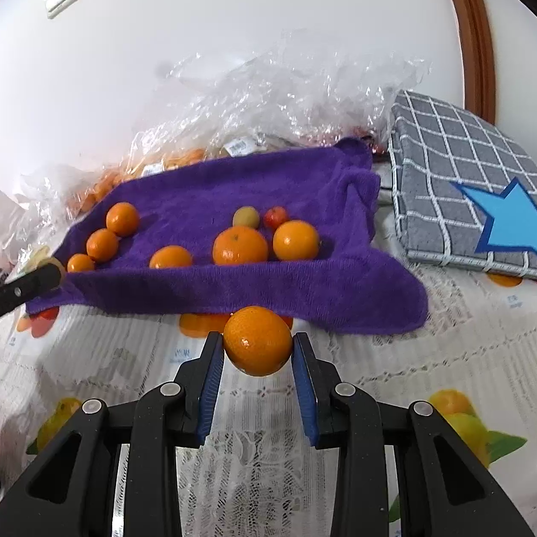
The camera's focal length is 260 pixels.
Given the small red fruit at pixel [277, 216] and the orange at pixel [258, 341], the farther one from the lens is the small red fruit.
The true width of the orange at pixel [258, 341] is 3 centimetres.
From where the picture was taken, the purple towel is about 14 centimetres away.
